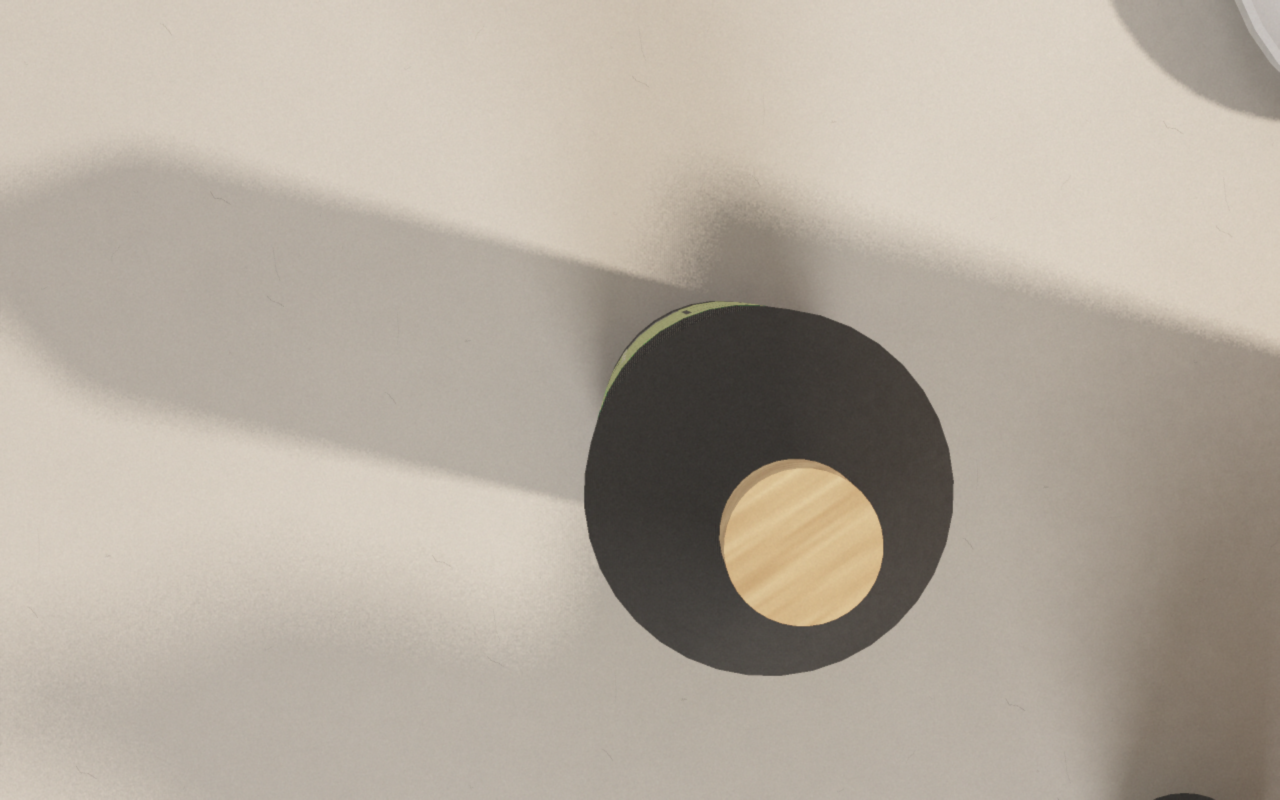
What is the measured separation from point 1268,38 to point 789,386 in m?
0.31

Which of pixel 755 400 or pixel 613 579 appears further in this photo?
pixel 613 579

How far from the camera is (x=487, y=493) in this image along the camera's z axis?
0.61 meters

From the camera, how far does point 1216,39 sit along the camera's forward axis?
60.0 centimetres

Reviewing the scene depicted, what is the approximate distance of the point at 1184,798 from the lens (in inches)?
24.19

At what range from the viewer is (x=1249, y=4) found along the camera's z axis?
0.56 metres

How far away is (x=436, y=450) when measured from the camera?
2.003 feet

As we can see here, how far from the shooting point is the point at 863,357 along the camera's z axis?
0.37 meters

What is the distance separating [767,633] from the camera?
1.138 ft

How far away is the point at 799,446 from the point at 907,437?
0.04 metres

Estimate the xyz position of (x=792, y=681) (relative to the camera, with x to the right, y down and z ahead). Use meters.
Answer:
(0.059, 0.109, 0.617)

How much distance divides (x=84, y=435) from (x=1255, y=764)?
470mm

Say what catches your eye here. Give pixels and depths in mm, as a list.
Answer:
- bottle (765,487): 299 mm

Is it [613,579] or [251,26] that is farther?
[251,26]

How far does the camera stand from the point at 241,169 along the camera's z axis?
0.60 m

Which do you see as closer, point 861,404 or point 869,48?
point 861,404

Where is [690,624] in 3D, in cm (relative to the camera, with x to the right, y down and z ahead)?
(1.1, 5.1, 36.0)

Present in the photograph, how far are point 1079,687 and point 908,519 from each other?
30.4 centimetres
